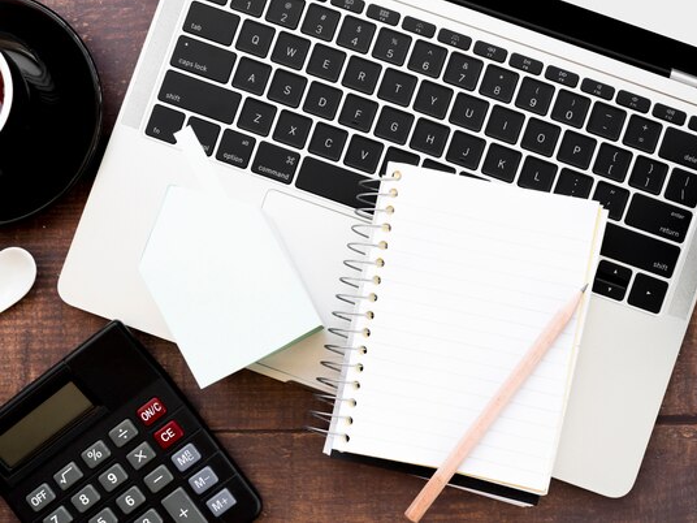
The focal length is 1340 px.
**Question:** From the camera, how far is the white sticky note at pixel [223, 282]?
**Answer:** Approximately 66.9 centimeters.

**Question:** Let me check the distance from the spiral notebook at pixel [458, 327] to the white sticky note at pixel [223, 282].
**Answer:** Approximately 12.0 centimeters.

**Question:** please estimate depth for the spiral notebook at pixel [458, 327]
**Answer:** Approximately 64.8 centimeters.

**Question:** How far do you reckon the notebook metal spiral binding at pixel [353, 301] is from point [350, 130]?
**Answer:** Approximately 8.6 centimeters.

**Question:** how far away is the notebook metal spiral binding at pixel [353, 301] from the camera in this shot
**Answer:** Approximately 67.3 centimeters.

